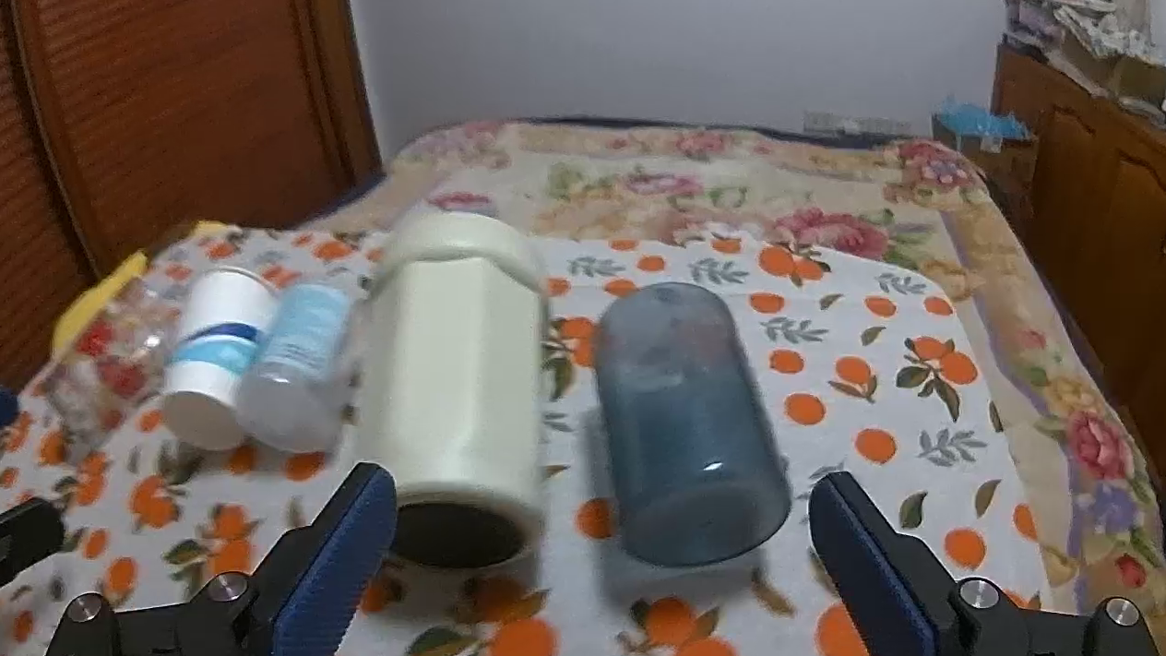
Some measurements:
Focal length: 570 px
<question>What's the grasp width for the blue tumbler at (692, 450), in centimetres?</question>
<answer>Roughly 5.7 cm.</answer>
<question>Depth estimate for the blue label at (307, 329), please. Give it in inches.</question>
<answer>Around 9.9 in.</answer>
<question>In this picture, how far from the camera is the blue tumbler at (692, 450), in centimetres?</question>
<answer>It's 17.8 cm away.</answer>
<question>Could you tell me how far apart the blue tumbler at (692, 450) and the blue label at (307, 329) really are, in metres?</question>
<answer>I get 0.192 m.</answer>
